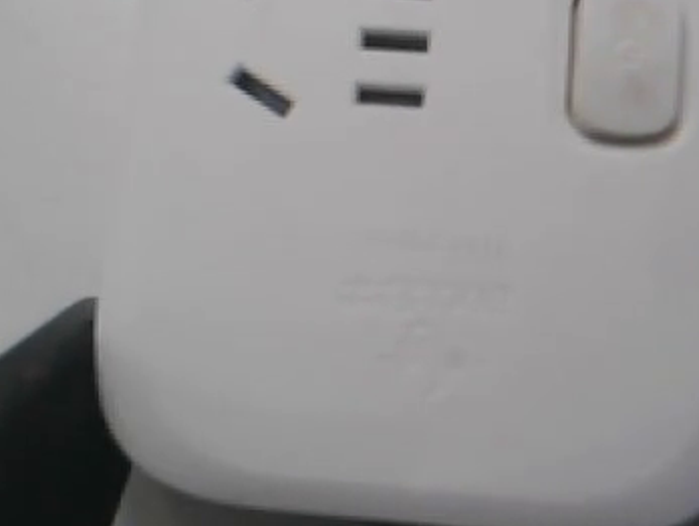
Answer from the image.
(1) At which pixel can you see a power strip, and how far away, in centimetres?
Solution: <428, 315>, 10.1 cm
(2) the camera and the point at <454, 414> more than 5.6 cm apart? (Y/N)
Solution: Y
